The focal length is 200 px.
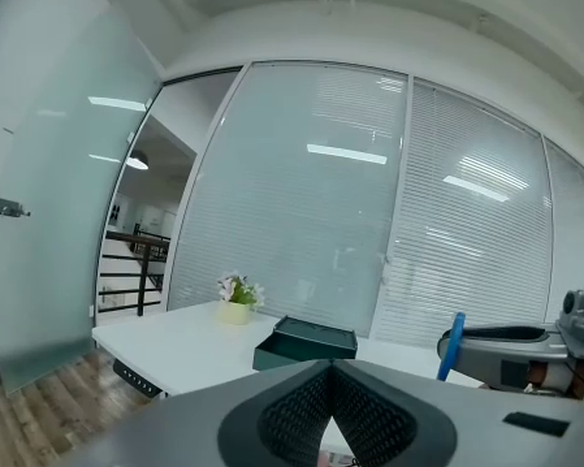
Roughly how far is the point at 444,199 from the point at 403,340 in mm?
740

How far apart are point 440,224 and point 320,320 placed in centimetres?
75.7

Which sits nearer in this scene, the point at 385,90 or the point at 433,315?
the point at 433,315

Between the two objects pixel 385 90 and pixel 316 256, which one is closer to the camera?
pixel 316 256

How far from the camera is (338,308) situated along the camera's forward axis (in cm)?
83.0

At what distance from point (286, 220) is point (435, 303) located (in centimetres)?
82.8

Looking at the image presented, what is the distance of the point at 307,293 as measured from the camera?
0.880 metres

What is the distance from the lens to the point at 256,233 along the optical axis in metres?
0.999

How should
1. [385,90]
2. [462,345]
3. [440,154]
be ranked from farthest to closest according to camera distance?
1. [385,90]
2. [440,154]
3. [462,345]

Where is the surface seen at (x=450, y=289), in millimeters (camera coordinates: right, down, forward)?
(747, 252, 710)

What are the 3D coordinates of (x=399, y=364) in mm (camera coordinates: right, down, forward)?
(351, 445, 501)

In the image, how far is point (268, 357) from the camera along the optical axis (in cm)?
40.8

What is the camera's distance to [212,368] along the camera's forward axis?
1.248 feet

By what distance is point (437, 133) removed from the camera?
89.2cm

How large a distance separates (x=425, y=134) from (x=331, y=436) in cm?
133.6

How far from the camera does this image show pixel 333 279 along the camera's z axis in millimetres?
863

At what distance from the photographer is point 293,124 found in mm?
1089

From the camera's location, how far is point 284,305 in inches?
35.30

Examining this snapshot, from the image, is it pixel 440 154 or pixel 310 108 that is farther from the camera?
pixel 310 108

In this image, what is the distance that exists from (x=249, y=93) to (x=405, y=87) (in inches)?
39.63

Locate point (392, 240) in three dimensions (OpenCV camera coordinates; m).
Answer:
(0.456, 0.021, 0.822)

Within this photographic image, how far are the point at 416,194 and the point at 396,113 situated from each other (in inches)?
20.64

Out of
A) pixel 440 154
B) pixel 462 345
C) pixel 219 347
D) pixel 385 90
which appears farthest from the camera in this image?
pixel 385 90
